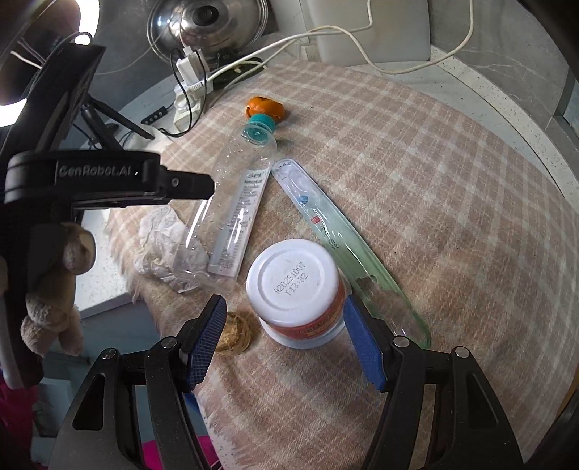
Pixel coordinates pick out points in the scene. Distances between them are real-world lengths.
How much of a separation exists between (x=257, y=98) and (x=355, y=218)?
7.76 inches

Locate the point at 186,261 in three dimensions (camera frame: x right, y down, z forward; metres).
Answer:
(-0.094, 0.019, 0.198)

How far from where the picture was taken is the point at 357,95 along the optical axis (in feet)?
0.83

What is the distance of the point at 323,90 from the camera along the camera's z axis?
271 millimetres

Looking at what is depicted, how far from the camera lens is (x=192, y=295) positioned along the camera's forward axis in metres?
0.18

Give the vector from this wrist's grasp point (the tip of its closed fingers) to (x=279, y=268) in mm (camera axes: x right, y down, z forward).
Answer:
(-4, -20, 1)

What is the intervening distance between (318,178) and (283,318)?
141 millimetres

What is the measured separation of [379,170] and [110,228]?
0.35 metres

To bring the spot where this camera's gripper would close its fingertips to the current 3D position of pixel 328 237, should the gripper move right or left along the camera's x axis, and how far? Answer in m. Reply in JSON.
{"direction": "right", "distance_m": 0.032}

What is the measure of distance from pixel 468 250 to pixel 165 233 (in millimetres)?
291

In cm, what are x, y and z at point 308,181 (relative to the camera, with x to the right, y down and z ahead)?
(2.1, -5.6, 20.3)

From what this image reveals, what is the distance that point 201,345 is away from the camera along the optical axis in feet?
0.26

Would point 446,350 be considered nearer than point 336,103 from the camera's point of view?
Yes

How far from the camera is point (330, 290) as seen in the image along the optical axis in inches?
4.55

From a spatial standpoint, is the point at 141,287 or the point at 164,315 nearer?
the point at 164,315

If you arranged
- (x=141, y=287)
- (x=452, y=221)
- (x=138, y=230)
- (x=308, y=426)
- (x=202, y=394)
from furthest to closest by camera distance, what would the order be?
1. (x=138, y=230)
2. (x=141, y=287)
3. (x=452, y=221)
4. (x=202, y=394)
5. (x=308, y=426)

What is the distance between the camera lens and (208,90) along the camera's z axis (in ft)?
1.00

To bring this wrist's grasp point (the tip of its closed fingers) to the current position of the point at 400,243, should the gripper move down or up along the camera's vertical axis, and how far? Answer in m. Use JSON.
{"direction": "up", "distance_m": 0.034}

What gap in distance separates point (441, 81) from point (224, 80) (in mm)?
431

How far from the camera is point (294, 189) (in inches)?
8.01

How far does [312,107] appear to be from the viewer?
0.26 meters

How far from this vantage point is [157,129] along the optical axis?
13.47 inches

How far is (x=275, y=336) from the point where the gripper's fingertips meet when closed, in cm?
3.5

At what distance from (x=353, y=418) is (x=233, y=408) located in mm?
82

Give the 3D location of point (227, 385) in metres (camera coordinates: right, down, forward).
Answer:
(-0.041, 0.103, 0.131)

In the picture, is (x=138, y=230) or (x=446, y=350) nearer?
(x=446, y=350)

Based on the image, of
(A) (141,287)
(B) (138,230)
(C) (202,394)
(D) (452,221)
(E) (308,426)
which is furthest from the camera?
(B) (138,230)
